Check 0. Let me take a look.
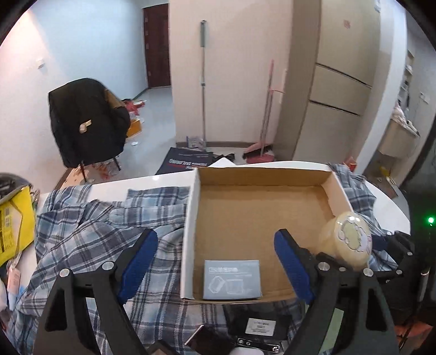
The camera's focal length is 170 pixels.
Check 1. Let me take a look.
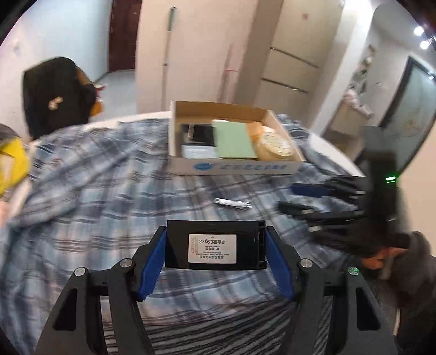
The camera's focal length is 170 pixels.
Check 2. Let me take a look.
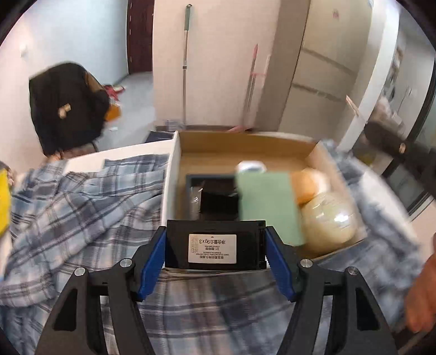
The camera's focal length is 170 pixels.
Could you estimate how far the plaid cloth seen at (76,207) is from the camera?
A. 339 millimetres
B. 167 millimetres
B
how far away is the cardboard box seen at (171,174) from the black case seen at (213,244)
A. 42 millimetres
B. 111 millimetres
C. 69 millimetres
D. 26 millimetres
B
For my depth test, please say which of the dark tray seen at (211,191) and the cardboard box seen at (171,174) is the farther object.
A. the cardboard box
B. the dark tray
A
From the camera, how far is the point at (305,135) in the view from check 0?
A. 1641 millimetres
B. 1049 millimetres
B
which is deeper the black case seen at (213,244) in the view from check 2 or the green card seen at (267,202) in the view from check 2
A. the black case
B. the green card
B
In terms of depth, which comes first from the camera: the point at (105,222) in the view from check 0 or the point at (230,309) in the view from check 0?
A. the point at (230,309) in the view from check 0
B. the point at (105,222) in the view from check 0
A
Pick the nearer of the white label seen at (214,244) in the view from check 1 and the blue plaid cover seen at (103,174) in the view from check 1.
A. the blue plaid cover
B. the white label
B
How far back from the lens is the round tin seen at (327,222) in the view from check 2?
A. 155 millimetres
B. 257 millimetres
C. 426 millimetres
A
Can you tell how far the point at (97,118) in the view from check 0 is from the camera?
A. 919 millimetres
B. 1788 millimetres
A
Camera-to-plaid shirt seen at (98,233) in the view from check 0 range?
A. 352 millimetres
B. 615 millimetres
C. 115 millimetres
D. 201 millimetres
D
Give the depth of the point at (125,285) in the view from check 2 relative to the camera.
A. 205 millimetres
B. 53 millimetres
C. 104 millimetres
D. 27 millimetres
B
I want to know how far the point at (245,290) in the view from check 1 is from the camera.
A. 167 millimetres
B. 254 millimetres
A
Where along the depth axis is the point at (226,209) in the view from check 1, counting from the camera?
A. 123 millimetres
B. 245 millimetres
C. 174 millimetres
B
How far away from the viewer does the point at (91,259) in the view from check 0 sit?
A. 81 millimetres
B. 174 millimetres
B
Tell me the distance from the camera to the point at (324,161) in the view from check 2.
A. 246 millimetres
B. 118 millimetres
A
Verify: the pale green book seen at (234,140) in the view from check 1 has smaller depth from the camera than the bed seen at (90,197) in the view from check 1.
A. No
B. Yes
A
